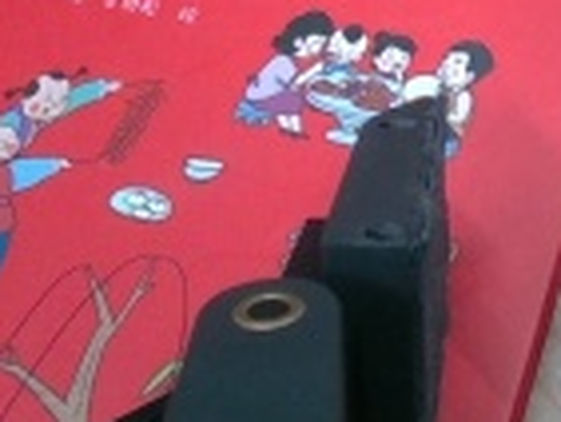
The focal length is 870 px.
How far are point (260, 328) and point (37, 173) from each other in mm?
86

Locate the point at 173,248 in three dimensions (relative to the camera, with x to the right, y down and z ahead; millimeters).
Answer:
(-14, 5, 128)

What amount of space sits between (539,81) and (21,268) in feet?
0.257

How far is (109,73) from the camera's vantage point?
0.478ft

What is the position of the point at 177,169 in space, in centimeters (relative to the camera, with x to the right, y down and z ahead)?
(-1.4, -0.6, 13.4)

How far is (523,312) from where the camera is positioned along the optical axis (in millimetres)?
98

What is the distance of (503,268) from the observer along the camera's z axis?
97mm

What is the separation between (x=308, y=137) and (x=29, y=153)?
0.044 metres

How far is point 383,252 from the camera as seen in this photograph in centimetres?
6.8

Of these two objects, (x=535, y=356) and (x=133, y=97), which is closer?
(x=535, y=356)

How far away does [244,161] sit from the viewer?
0.130 meters

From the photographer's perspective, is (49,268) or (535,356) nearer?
(535,356)

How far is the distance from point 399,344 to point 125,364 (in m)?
0.061

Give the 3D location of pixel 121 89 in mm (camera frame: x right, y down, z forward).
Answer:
(-24, -19, 144)

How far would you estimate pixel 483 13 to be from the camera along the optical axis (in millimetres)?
126

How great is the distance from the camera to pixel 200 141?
0.134 meters

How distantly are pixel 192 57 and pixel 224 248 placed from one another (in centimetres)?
3.4

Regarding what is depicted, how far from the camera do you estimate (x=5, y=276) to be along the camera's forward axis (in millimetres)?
136

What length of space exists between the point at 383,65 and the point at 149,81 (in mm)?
38

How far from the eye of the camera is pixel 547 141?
0.114 m
